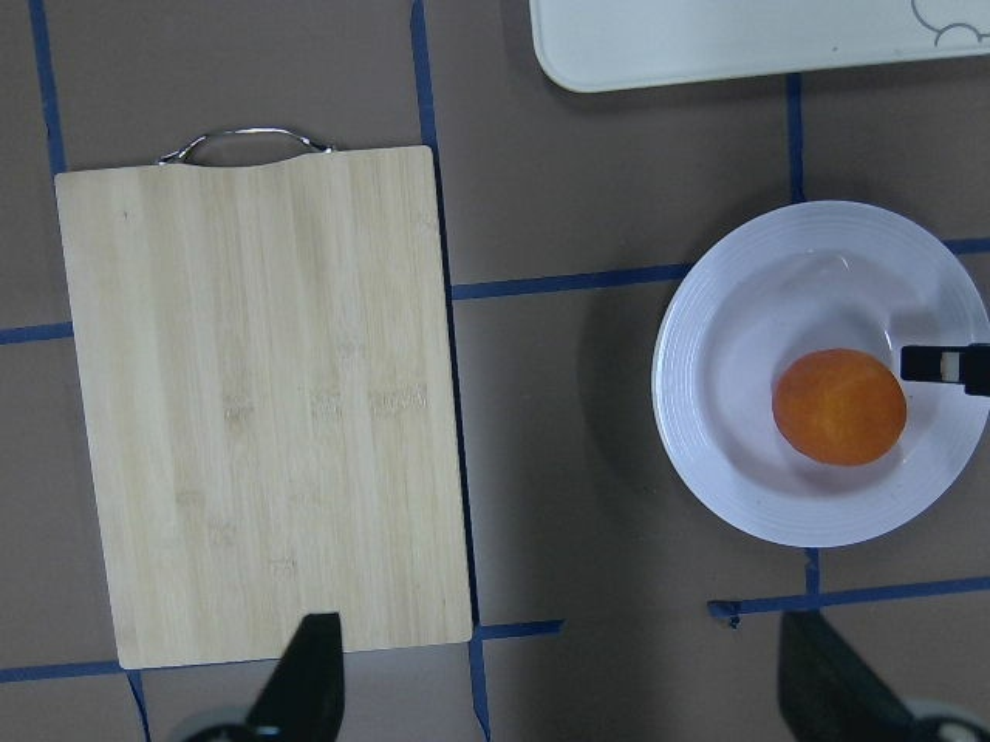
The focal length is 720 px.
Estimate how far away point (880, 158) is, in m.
0.477
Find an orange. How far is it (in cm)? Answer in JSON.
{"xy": [840, 405], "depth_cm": 42.1}
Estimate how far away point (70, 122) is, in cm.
46.1
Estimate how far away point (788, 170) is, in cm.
47.7
